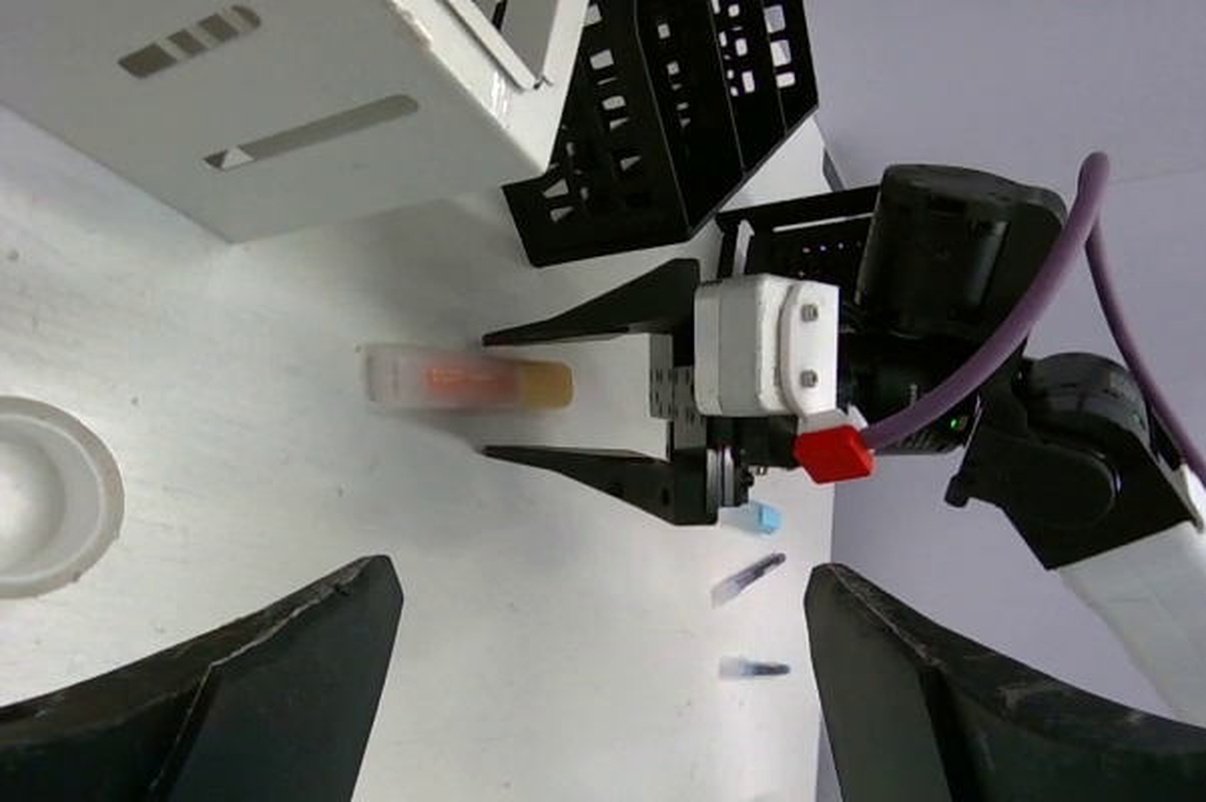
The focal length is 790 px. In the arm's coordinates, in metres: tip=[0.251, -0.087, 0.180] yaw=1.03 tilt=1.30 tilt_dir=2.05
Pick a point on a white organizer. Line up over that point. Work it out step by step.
White organizer: at (265, 115)
Spot straight below the gripper: (113, 567)
Offset right in the image ≈ -0.012 m, after correcting for the viewing angle (in raw pixels, the point is right of the landing spot)
Offset up in the image ≈ 0.111 m
Image right, in the arm's axes = (cos(yaw), sin(yaw)) = (cos(1.03), sin(1.03)) = (0.515, 0.857)
Image up, in the arm's axes = (-sin(yaw), cos(yaw)) = (-0.857, 0.515)
Move = offset right × image right + offset up × image up = -0.012 × (0.515, 0.857) + 0.111 × (-0.857, 0.515) = (-0.101, 0.047) m
Target = tip + move = (0.251, -0.087) + (-0.101, 0.047) = (0.150, -0.040) m
Distance to move = √((-0.101)² + 0.047²) = 0.111 m
Lined up already (within 0.02 m)? 0.111 ≥ 0.02, so no
